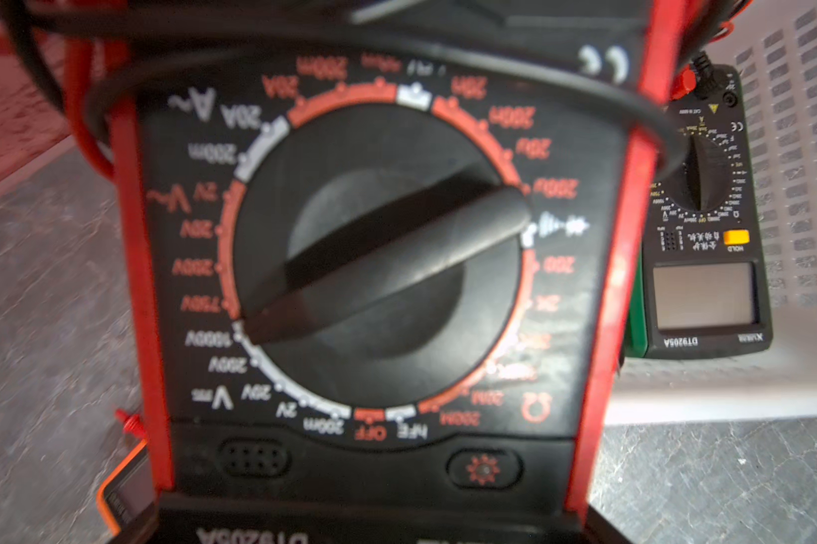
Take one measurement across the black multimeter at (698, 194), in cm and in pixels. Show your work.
Physical size ≈ 15.2 cm
Edges: (698, 88), (698, 358)
Apparent size = 358 - 88 = 270 px
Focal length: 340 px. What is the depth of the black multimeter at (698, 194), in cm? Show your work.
Depth = focal length × physical size / apparent size = 340 × 15.2 / 270 = 19.1 cm
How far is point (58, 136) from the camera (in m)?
0.323
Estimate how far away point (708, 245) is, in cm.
19.9
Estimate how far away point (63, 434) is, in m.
0.288
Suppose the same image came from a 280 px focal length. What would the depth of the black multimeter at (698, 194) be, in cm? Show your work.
Depth = focal length × physical size / apparent size = 280 × 15.2 / 270 = 15.8 cm
